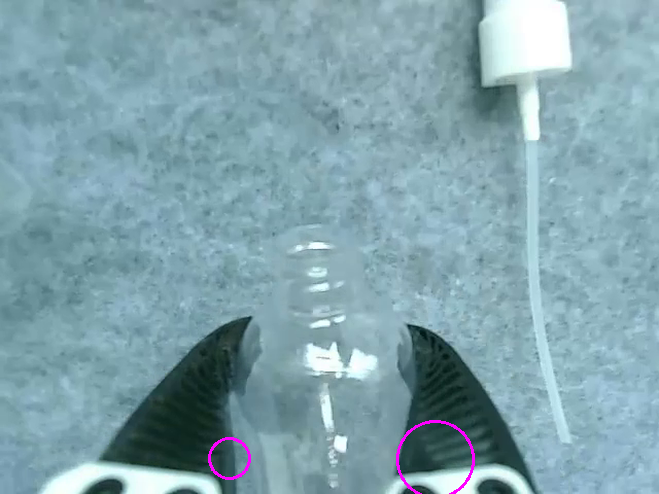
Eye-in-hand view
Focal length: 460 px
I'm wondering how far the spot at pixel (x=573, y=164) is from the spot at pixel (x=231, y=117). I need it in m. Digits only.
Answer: 0.106
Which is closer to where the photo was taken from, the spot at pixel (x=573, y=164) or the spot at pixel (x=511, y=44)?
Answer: spot at pixel (x=511, y=44)
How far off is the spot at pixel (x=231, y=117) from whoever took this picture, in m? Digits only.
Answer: 0.133
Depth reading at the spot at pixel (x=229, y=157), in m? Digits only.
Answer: 0.135
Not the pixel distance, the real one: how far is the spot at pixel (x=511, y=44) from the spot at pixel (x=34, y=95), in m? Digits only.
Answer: 0.128
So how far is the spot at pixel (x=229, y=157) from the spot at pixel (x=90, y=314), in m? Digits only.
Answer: 0.064
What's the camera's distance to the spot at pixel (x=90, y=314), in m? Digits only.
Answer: 0.141
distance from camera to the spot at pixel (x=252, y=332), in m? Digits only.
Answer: 0.122
